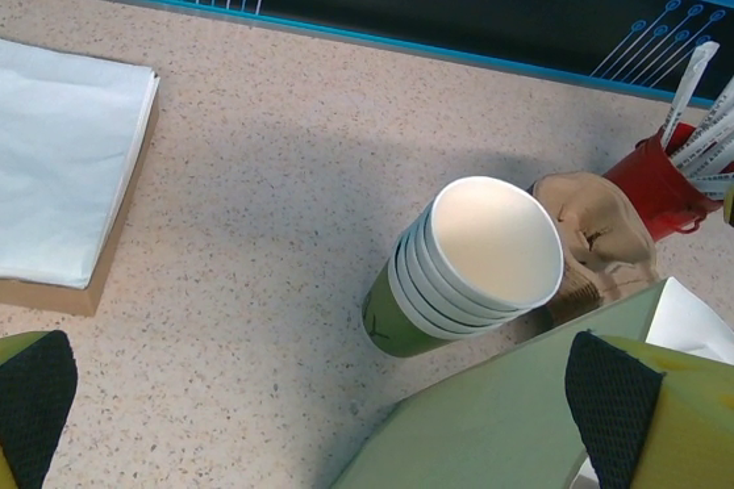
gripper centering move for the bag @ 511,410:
Right by 0.08 meters / down by 0.12 meters.
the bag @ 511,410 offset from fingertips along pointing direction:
0.08 meters.
